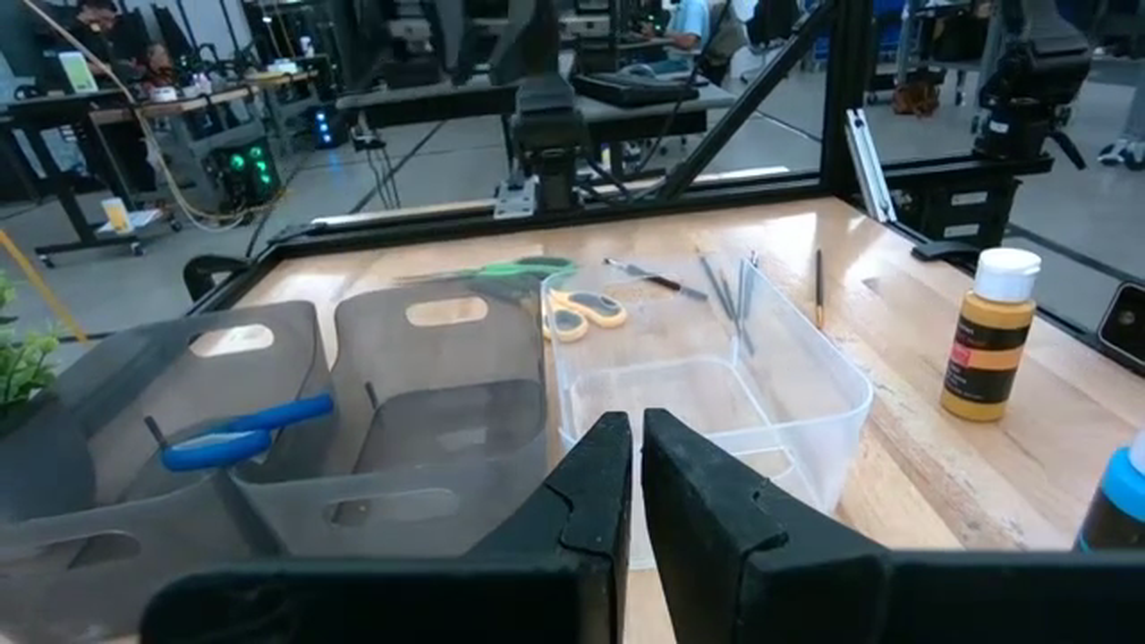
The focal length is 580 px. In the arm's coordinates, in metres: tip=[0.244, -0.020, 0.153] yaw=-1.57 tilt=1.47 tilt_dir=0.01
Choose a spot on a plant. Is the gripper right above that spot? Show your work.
Plant: pixel (25, 367)
Spot straight below the gripper: below the picture
Gap right in the picture ≈ -0.308 m
Gap up in the picture ≈ 0.169 m
Picture right, in the arm's axes = (cos(yaw), sin(yaw)) = (cos(-1.57), sin(-1.57)) = (0.001, -1.000)
Picture up, in the arm's axes = (-sin(yaw), cos(yaw)) = (1.000, 0.001)
Move = gap right × picture right + gap up × picture up = -0.308 × (0.001, -1.000) + 0.169 × (1.000, 0.001) = (0.169, 0.308) m
Target = tip + move = (0.244, -0.020) + (0.169, 0.308) = (0.413, 0.288) m
Length of the move = √(0.169² + 0.308²) = 0.351 m
Lined up (within 0.02 m)? 0.351 ≥ 0.02, so no
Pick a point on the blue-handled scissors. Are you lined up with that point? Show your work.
Blue-handled scissors: pixel (237, 439)
Spot straight below the gripper: below the picture
Gap right in the picture ≈ -0.167 m
Gap up in the picture ≈ 0.112 m
Picture right, in the arm's axes = (cos(yaw), sin(yaw)) = (cos(-1.57), sin(-1.57)) = (0.001, -1.000)
Picture up, in the arm's axes = (-sin(yaw), cos(yaw)) = (1.000, 0.001)
Move = gap right × picture right + gap up × picture up = -0.167 × (0.001, -1.000) + 0.112 × (1.000, 0.001) = (0.112, 0.167) m
Target = tip + move = (0.244, -0.020) + (0.112, 0.167) = (0.356, 0.147) m
Length of the move = √(0.112² + 0.167²) = 0.201 m
Lined up (within 0.02 m)? 0.201 ≥ 0.02, so no
